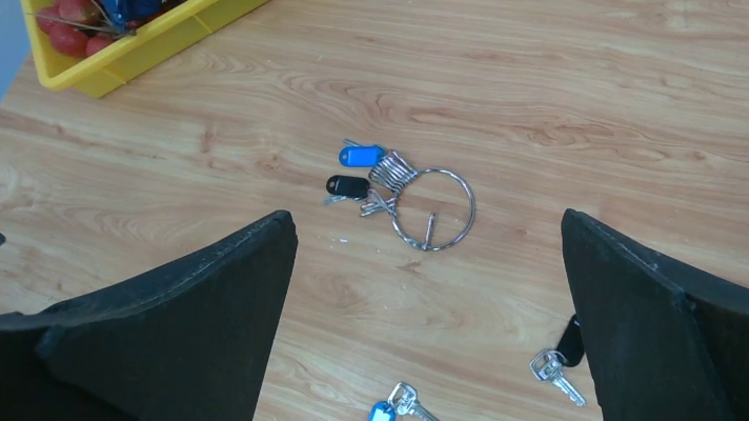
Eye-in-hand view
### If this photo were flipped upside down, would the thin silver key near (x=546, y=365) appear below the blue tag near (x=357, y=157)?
no

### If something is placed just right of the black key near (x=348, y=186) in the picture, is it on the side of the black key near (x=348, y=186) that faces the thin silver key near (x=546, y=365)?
yes

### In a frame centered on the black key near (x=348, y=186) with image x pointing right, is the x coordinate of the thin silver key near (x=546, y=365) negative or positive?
positive

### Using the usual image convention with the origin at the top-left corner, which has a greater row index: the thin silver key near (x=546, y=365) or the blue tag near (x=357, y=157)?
the thin silver key

